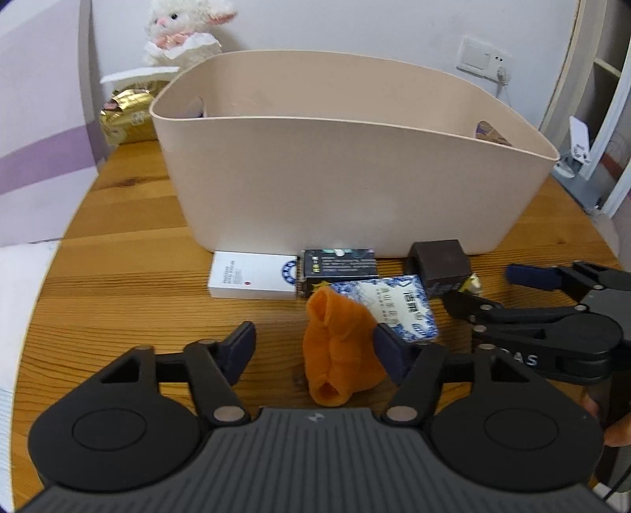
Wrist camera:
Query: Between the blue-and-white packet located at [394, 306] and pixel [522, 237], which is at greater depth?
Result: pixel [522, 237]
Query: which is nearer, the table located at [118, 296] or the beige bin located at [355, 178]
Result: beige bin
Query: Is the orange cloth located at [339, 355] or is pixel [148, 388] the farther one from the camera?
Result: orange cloth located at [339, 355]
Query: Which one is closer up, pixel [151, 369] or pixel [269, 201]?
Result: pixel [151, 369]
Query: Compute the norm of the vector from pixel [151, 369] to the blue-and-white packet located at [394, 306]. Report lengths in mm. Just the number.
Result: 145
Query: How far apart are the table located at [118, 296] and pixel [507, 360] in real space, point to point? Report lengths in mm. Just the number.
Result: 241
